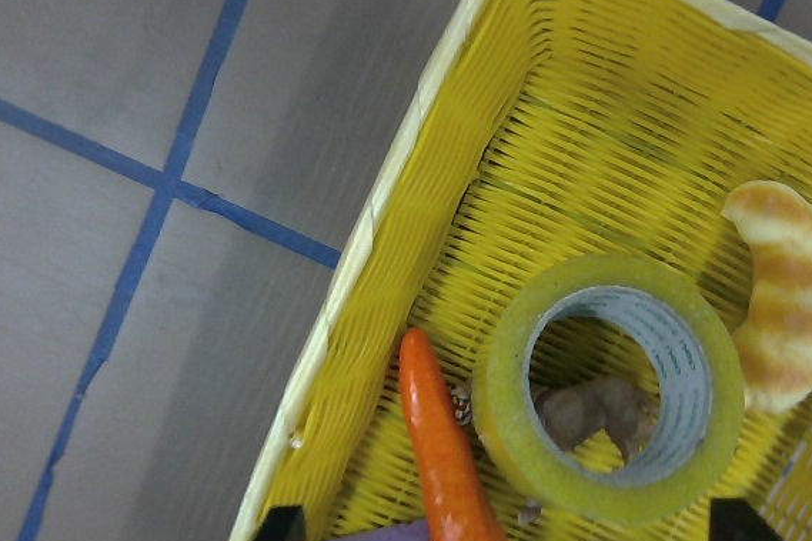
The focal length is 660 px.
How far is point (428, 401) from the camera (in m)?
0.315
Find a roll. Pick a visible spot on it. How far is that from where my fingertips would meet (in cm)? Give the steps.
Where the fingertips would meet: at (503, 518), depth: about 16.0 cm
Roll: at (642, 297), depth: about 28.6 cm
Ahead = object depth - fingertip depth = 28.6 - 16.0 = 12.6 cm
Right of the fingertips: about 7.0 cm
Down from the fingertips: about -5.0 cm
Distance = sqrt(ahead^2 + right^2 + down^2) = sqrt(12.6^2 + 7.0^2 + (-5.0)^2) = 15.3 cm
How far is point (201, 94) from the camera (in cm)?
32.7
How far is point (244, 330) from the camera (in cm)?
34.7
